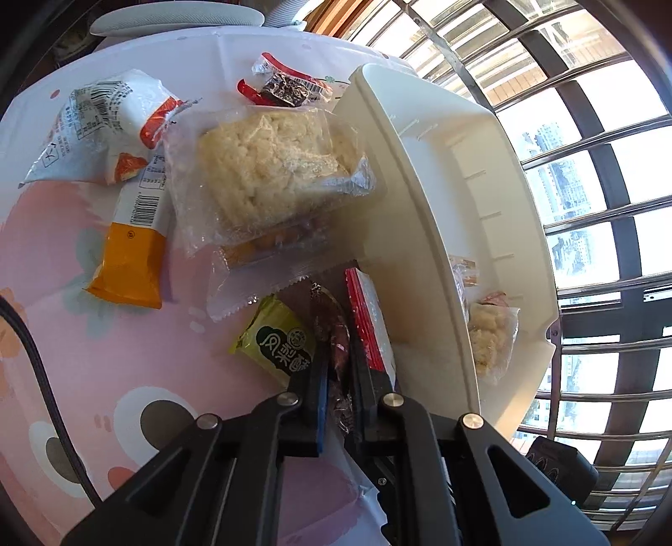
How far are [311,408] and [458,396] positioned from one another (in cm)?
11.4

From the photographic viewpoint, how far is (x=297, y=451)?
67mm

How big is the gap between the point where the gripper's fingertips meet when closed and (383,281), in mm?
68

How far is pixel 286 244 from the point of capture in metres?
0.14

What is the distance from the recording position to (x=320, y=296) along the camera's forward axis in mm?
146

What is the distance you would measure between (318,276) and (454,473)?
5.49 inches

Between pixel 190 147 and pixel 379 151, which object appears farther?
pixel 379 151

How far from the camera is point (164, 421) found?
4.86 inches

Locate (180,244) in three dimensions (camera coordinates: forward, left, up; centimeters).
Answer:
(14.3, 9.9, 2.6)

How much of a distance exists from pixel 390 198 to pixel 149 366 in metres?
0.18

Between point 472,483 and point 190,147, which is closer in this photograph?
point 472,483

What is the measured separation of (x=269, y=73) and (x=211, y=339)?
0.735ft

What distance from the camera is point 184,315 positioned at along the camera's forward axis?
14.1cm

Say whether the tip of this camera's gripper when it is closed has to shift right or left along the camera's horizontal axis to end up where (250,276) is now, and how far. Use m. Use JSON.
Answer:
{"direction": "left", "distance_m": 0.046}

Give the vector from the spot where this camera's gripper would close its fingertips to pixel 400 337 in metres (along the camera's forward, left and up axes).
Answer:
(0.050, -0.048, -0.003)

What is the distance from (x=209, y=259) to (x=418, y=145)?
0.854 ft

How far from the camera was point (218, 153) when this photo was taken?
0.09m

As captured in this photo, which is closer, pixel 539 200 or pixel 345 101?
pixel 345 101

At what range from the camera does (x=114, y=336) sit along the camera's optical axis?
0.378 ft

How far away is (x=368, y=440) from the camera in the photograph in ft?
0.22

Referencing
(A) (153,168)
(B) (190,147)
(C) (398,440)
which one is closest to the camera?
(C) (398,440)

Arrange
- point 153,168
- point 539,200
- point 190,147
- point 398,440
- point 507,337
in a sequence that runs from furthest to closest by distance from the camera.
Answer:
1. point 539,200
2. point 507,337
3. point 153,168
4. point 190,147
5. point 398,440

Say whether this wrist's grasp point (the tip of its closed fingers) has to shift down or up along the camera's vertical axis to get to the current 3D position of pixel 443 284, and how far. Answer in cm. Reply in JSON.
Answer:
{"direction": "up", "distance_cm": 3.5}

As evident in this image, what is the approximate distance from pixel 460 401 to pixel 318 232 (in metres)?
0.14

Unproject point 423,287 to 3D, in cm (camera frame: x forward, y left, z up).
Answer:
(14.4, -5.1, -0.1)

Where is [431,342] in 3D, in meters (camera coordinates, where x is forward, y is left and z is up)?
(0.152, -0.061, -0.036)

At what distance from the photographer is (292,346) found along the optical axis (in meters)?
0.15
